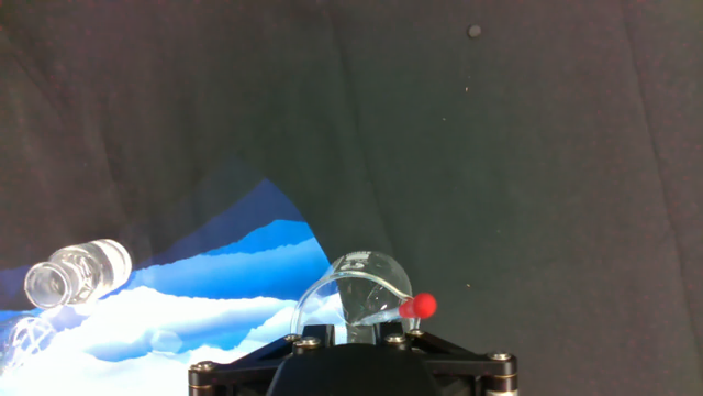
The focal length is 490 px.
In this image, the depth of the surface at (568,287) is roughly 16 inches.
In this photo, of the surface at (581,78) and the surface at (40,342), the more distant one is the surface at (40,342).
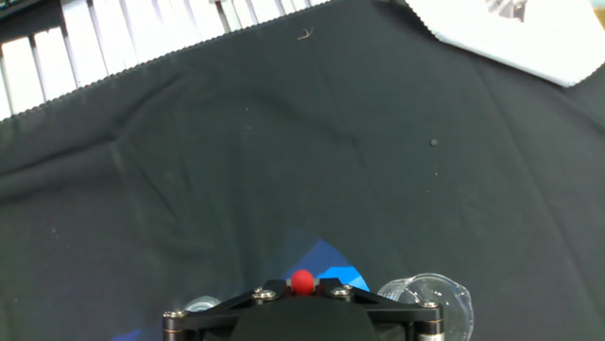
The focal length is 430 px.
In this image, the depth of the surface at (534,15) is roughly 25 inches.
